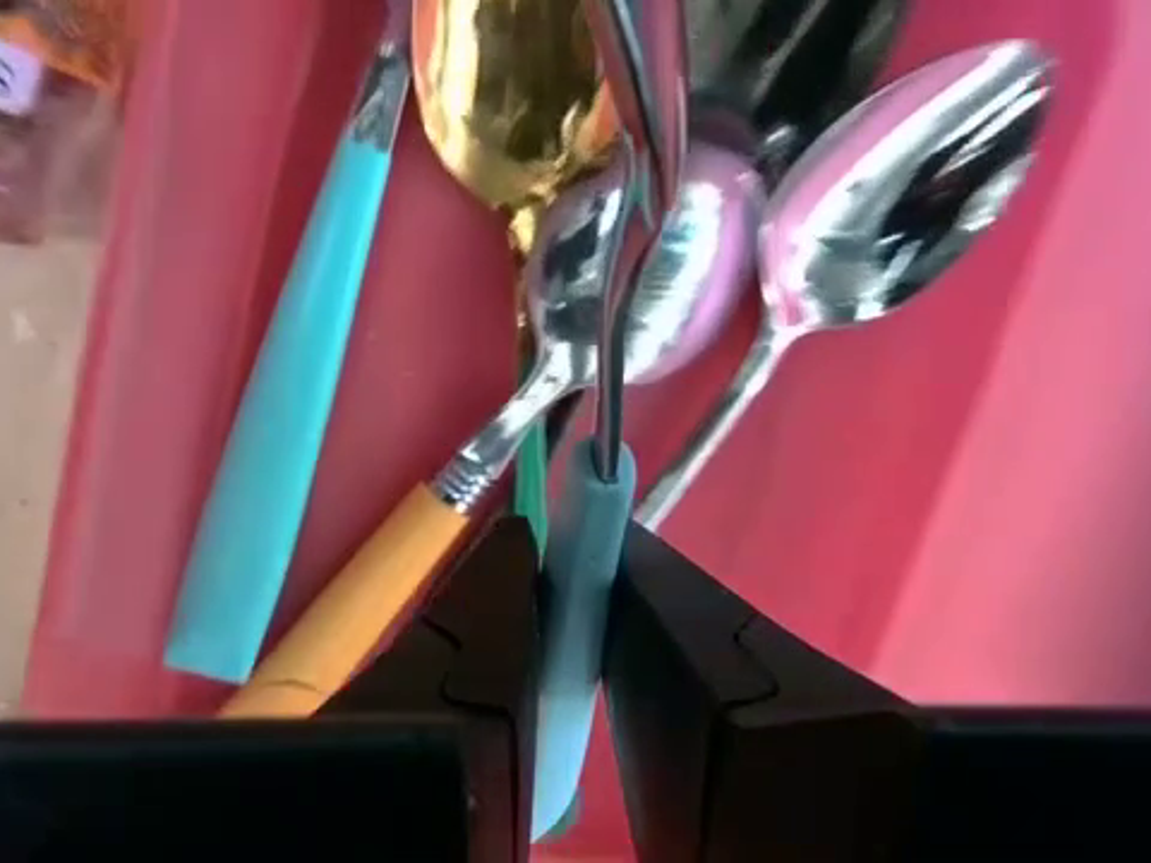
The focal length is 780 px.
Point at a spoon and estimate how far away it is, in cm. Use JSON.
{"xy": [900, 188], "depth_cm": 14.7}
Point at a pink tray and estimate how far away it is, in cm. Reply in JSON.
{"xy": [979, 504], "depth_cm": 19.1}
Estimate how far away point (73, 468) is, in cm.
15.9
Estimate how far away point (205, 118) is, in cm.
14.8
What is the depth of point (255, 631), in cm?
15.6
